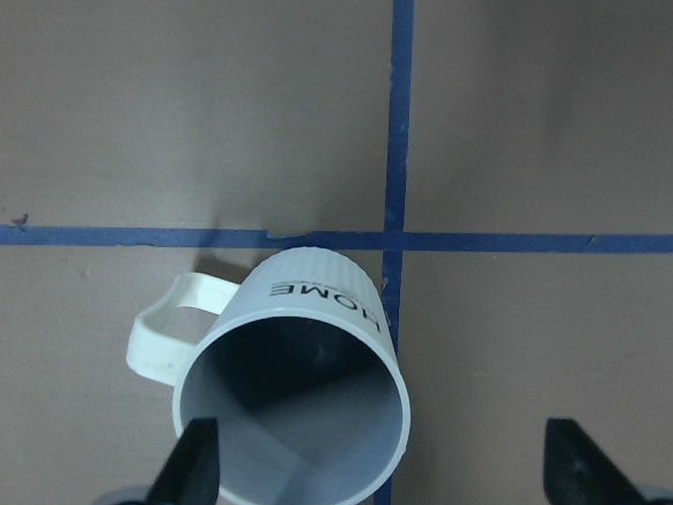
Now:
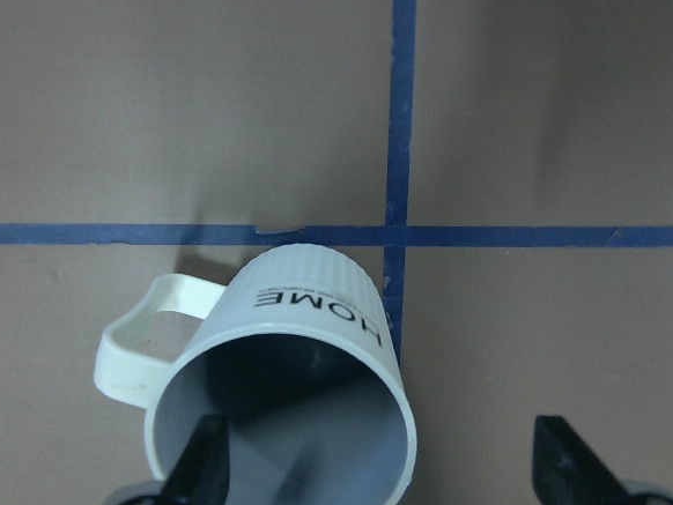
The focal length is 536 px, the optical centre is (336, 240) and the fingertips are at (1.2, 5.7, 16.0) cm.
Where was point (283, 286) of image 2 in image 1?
[294, 279]
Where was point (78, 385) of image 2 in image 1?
[101, 376]
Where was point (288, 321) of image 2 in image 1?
[299, 307]
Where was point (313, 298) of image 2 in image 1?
[321, 290]
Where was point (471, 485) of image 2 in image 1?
[463, 473]
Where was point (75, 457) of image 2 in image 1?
[95, 444]
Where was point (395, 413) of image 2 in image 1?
[391, 392]
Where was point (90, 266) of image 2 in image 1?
[116, 266]
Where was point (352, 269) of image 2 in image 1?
[354, 269]
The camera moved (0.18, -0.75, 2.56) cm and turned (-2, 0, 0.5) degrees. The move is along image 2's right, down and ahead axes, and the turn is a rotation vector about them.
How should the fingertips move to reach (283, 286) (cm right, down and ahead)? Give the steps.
Same point in image 1: (294, 279)
Lens distortion: small
Corrected for the turn = (294, 279) rotated by (2, 0, -0.5) degrees = (294, 261)
Parallax in y = 261 - 286 = -25 px
Pixels from centre = 261 - 240 = 21 px
Depth = (focal length × move down - pixels from centre × move ahead) / parallax = (536 × (-0.75) - 21 × 2.56) / (-25) = (-402 - 53.76) / (-25) = -455.76 / (-25) = 18.2 cm
Right of the camera = (x - centre x) × depth / focal length = (283 - 336) × 18.2 / 536 = -1.8 cm
Down from the camera = (y - centre y) × depth / focal length = (286 - 240) × 18.2 / 536 = 1.6 cm
Offset = (right, down, depth) - fingertips = (-1.8, 1.6, 18.2) - (1.2, 5.7, 16.0) = (-3.0, -4.1, 2.2) cm
Between the fingers? no
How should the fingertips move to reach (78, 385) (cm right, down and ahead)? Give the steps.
Same point in image 1: (101, 376)
Lens distortion: small
Corrected for the turn = (101, 376) rotated by (2, 0, -0.5) degrees = (104, 358)
Parallax in y = 358 - 385 = -27 px
Pixels from centre = 358 - 240 = 118 px
Depth = (focal length × move down - pixels from centre × move ahead) / parallax = (536 × (-0.75) - 118 × 2.56) / (-27) = (-402 - 302.08) / (-27) = -704.08 / (-27) = 26.1 cm
Right of the camera = (x - centre x) × depth / focal length = (78 - 336) × 26.1 / 536 = -12.6 cm
Down from the camera = (y - centre y) × depth / focal length = (385 - 240) × 26.1 / 536 = 7.1 cm
Offset = (right, down, depth) - fingertips = (-12.6, 7.1, 26.1) - (1.2, 5.7, 16.0) = (-13.8, 1.4, 10.1) cm
Between the fingers? no
